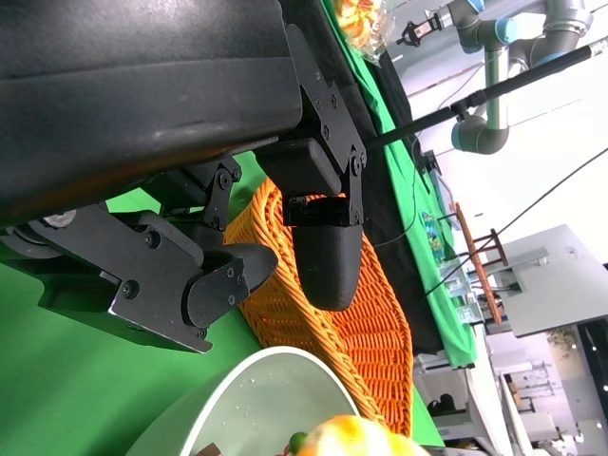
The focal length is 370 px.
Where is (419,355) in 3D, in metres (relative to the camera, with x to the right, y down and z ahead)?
(0.307, 0.359, 1.051)

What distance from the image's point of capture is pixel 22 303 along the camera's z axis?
0.188 meters

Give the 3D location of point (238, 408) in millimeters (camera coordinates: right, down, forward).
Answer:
(-49, 122, 252)

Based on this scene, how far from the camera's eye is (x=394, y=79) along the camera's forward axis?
1.212 m

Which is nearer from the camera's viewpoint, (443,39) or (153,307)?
(153,307)

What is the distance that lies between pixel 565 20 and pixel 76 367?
1.671 metres

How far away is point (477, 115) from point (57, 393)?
1.489 m

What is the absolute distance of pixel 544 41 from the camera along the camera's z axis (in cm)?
132.4

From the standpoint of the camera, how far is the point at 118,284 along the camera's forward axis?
77 mm

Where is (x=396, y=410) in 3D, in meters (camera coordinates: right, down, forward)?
(0.090, 0.190, 0.386)

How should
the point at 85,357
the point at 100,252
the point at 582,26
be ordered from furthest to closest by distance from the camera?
the point at 582,26
the point at 85,357
the point at 100,252

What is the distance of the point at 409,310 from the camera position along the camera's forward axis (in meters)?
0.963

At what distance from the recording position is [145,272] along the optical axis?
0.274 feet

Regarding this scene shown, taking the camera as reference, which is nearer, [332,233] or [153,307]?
[153,307]

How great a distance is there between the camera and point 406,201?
34.35 inches

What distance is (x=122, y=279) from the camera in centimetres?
7.8

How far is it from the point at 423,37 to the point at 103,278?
136.0 centimetres

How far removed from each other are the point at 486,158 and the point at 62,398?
1956 mm

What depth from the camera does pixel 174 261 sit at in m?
0.092

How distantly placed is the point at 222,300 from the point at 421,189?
3.294 ft

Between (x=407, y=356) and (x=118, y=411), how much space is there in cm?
33.6

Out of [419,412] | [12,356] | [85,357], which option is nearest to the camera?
[12,356]

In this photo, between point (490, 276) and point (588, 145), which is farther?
point (588, 145)
